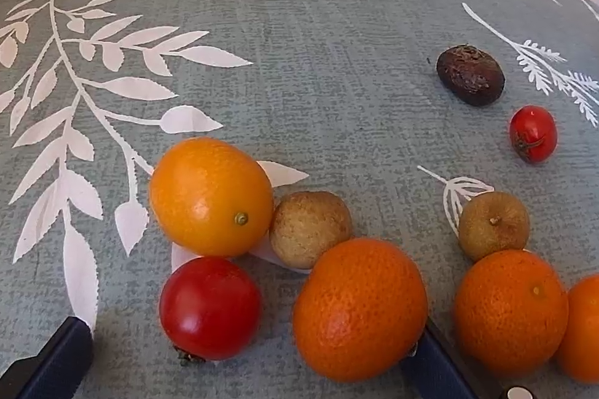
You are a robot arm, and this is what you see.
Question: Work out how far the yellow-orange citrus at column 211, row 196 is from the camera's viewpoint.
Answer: approx. 10.4 cm

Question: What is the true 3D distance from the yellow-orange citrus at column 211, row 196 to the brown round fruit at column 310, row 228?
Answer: approx. 3.0 cm

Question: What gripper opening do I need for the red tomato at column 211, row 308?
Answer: approx. 2.8 cm

